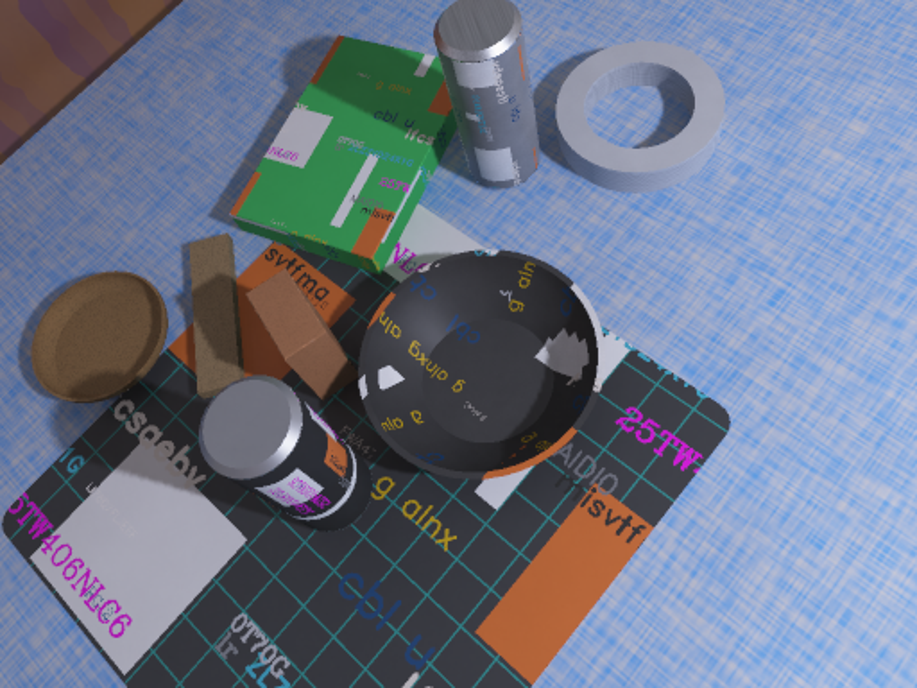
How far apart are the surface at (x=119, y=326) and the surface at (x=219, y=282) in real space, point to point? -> 82 mm.
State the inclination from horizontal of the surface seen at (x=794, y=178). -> 0°.
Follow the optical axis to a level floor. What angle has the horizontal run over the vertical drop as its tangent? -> 26°.
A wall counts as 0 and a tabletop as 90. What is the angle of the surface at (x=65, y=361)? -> 89°.
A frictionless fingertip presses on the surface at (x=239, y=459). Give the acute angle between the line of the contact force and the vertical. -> 2°.
